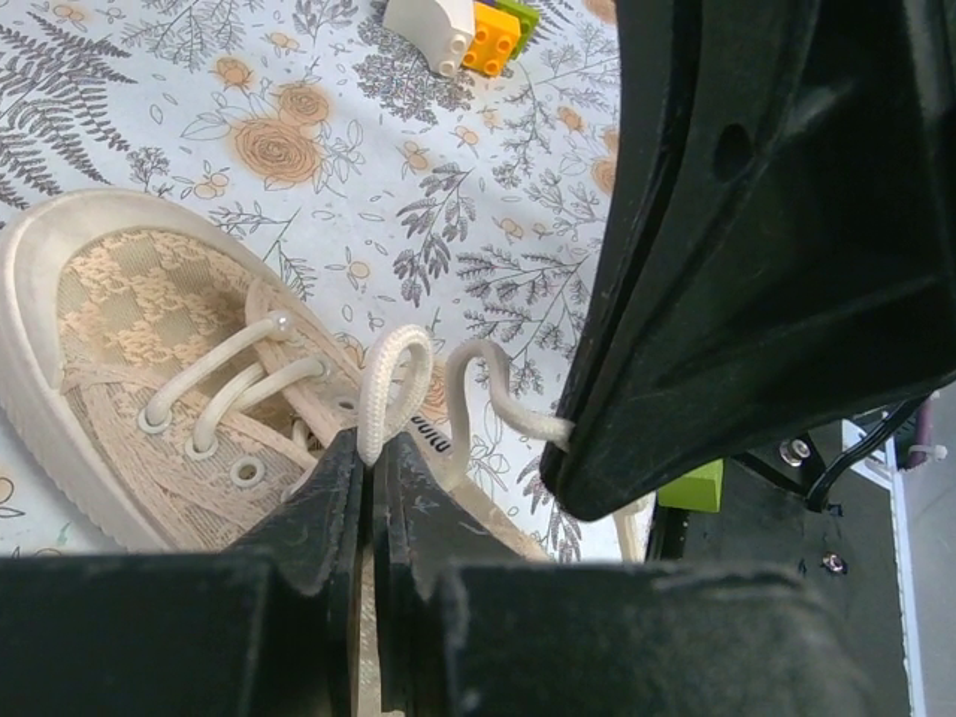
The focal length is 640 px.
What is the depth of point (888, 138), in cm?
9.9
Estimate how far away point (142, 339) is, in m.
0.203
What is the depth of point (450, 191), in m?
0.346
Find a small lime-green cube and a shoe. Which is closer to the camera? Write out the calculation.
Small lime-green cube: at (693, 492), depth: about 28.2 cm
Shoe: at (175, 380), depth: about 17.4 cm
Comparison: 17.4 < 28.2
Closer to the camera: shoe
